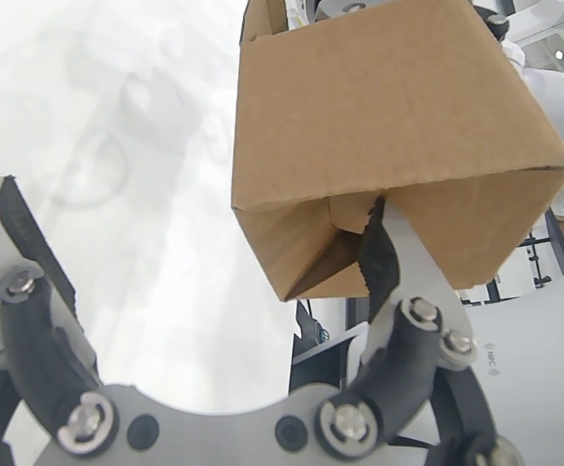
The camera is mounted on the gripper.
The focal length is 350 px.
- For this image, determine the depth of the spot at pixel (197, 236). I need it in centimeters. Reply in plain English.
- The spot at pixel (197, 236) is at a depth of 34.1 centimeters.
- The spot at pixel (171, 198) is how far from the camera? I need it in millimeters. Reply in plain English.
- The spot at pixel (171, 198) is at a depth of 318 millimeters.
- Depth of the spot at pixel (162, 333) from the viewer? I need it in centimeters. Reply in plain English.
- The camera is separated from the spot at pixel (162, 333) by 27.9 centimeters.
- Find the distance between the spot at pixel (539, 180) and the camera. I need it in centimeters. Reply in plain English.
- The z-distance from the camera to the spot at pixel (539, 180) is 9.0 centimeters.
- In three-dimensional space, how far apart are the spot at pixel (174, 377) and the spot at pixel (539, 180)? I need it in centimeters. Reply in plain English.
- The direct distance between the spot at pixel (174, 377) and the spot at pixel (539, 180) works out to 27.3 centimeters.
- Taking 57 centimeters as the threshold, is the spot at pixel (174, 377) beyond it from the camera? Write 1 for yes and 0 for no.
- 0
